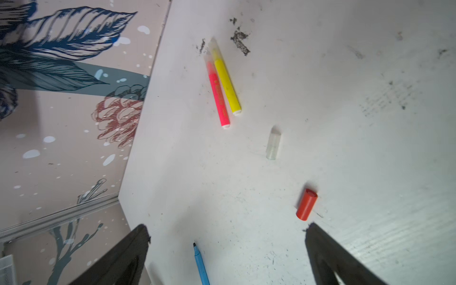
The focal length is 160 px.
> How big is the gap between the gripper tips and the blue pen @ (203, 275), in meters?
Something like 0.395 meters.
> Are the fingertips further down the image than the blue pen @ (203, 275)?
No.
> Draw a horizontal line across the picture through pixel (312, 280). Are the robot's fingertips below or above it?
In the picture, the robot's fingertips are above pixel (312, 280).
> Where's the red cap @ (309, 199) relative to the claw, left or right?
Right, no doubt.
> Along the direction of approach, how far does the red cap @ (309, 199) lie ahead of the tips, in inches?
3.8 inches in the pointing direction.
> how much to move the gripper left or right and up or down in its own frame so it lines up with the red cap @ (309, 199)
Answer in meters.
Shift 0.109 meters right and 0.072 meters down.
